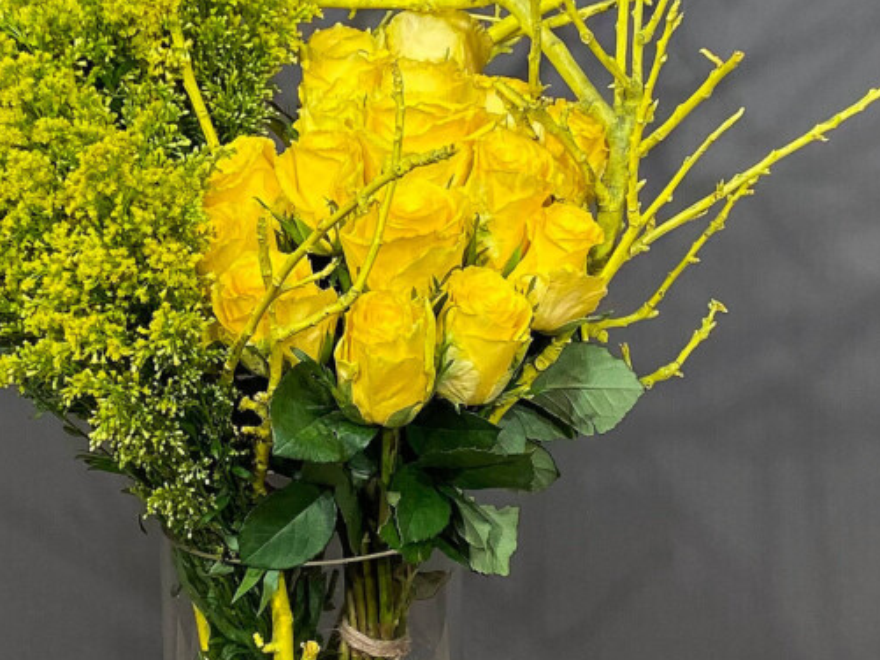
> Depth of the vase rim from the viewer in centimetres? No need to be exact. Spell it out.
one hundred thirty-five centimetres
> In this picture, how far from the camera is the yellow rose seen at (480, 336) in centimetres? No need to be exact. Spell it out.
one hundred twenty-five centimetres
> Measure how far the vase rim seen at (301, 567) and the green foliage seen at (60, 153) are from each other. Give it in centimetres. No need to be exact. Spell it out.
twenty-five centimetres
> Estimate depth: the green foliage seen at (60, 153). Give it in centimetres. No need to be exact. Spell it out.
one hundred twenty-seven centimetres
